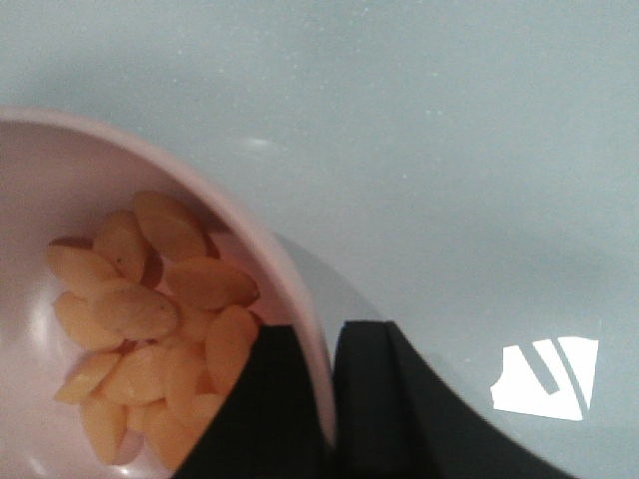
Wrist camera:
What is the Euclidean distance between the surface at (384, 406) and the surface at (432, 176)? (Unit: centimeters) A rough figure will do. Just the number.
8
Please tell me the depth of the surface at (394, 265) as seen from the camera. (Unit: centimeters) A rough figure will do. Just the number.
15
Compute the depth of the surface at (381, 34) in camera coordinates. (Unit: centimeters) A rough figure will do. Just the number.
14
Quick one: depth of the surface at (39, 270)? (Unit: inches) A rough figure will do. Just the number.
6
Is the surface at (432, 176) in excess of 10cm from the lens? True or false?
true
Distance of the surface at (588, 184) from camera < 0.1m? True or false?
false
